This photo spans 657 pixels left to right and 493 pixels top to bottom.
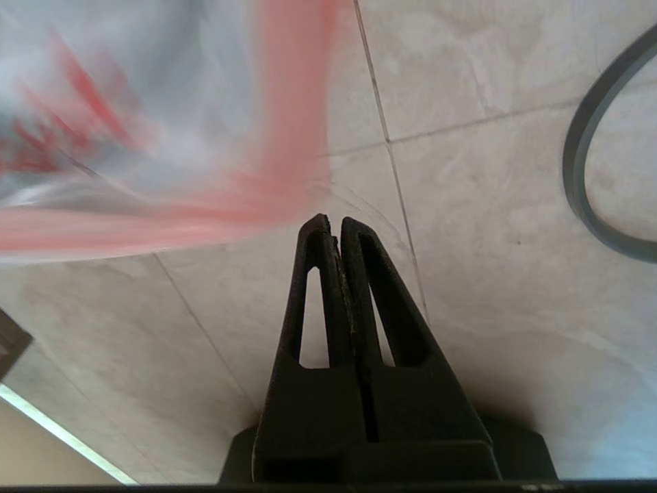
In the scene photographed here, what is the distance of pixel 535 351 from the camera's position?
583mm

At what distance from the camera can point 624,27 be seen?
1.188ft

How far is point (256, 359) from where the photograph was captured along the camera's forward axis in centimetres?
58.6

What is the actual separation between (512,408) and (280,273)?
41.5cm

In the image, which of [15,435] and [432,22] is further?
[15,435]

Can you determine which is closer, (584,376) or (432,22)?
(432,22)

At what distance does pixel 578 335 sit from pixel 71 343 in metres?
0.70

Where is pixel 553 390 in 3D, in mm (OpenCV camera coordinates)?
(310, 200, 622)

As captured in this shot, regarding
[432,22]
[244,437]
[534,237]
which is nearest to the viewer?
[432,22]

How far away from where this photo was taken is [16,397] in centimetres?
76.8

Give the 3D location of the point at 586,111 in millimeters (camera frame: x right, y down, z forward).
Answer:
(229, -120, 402)

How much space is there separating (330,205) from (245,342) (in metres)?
0.22

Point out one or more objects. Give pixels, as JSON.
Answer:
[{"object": "pink band", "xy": [281, 171]}, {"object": "hoop", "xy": [577, 171]}]

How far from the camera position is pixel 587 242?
0.48 metres

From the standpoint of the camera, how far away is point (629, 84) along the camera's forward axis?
386 mm

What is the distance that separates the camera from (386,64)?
39.1 centimetres

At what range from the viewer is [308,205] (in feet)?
1.52

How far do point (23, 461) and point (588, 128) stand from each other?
3.474ft
